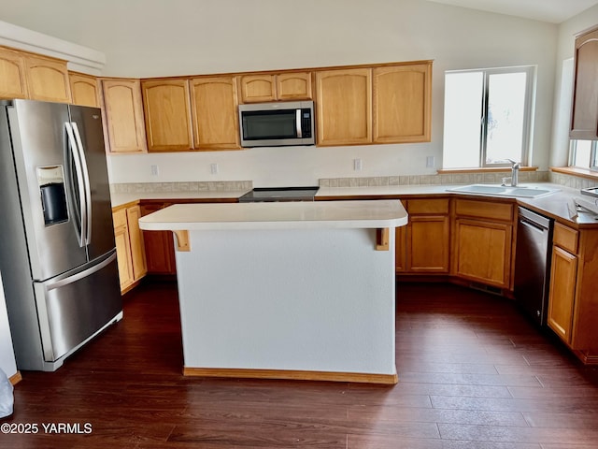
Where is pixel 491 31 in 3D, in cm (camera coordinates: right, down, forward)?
(181, -181, 392)

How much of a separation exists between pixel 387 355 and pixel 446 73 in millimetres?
2950

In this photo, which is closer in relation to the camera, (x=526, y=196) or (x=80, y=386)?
(x=80, y=386)

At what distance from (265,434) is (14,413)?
1.38 metres

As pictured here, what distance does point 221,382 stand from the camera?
2465mm

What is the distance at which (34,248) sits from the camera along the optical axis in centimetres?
251

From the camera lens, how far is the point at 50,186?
2.58 metres

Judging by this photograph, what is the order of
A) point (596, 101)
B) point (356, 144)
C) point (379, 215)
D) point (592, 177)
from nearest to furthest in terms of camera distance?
point (379, 215), point (596, 101), point (592, 177), point (356, 144)

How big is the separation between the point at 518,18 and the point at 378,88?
144cm

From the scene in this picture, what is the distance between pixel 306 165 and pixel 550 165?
94.1 inches

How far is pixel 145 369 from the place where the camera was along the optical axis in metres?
2.64

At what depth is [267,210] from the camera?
240cm

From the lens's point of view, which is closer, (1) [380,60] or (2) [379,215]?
(2) [379,215]

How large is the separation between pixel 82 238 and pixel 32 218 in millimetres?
402

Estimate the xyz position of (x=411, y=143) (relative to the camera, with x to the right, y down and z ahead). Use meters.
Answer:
(1.12, -0.80, 4.16)

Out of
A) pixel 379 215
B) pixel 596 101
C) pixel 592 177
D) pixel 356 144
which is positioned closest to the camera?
pixel 379 215

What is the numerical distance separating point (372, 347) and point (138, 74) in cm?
370

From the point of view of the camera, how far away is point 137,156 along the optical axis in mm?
4574

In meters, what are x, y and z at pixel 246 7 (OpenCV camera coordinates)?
(-0.53, -2.16, 4.16)

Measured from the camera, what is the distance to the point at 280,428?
204 cm

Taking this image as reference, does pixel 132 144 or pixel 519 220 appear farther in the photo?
pixel 132 144

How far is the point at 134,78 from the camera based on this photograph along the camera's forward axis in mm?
4258

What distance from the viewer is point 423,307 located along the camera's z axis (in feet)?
11.3
